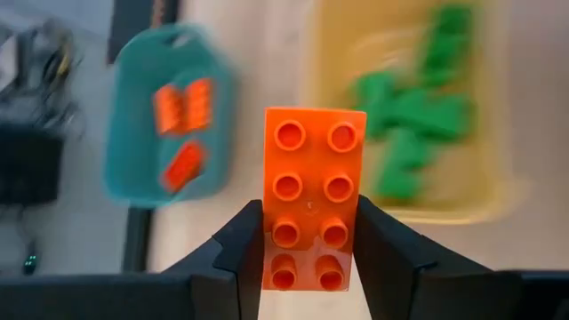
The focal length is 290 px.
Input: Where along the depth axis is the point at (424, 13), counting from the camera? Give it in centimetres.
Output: 26.5
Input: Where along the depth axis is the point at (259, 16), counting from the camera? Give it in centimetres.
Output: 38.0
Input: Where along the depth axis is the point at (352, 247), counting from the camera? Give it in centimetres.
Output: 9.8
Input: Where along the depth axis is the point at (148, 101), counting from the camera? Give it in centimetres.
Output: 40.2
